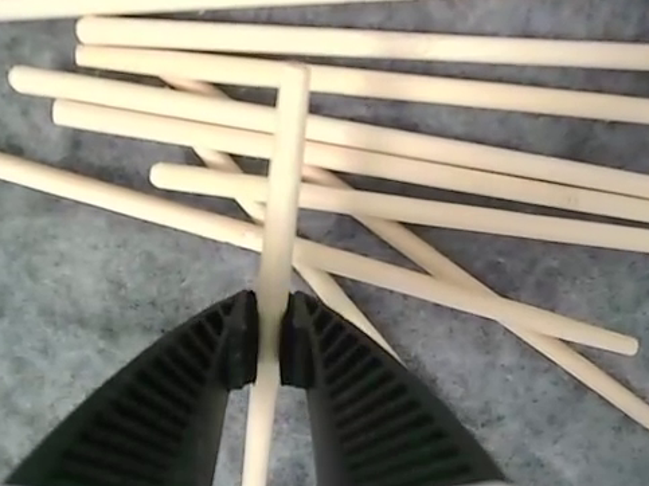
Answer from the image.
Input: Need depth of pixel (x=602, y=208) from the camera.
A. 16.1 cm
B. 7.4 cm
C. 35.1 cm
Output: A
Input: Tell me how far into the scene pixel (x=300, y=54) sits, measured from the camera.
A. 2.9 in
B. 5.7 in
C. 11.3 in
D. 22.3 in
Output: B
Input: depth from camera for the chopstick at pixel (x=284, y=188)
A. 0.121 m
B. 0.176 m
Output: A
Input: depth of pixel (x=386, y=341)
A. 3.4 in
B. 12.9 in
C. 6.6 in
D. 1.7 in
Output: C
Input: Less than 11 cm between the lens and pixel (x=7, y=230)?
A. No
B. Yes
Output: A
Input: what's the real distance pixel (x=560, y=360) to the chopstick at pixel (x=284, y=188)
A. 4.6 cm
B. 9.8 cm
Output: B
